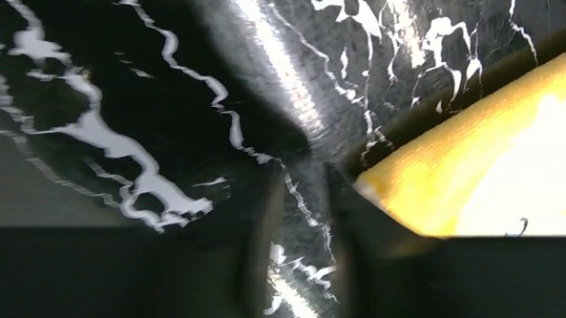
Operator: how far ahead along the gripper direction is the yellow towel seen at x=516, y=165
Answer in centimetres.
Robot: 3.1
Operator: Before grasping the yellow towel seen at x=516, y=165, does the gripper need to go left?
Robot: No.
